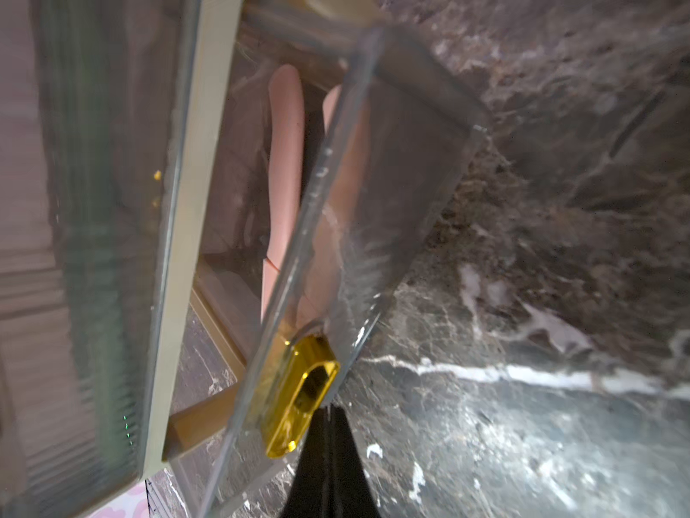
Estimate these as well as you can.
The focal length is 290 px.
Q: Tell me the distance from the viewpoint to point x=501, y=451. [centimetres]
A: 11.8
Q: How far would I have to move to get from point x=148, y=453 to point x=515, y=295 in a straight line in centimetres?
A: 16.5
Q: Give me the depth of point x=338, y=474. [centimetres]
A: 6.7
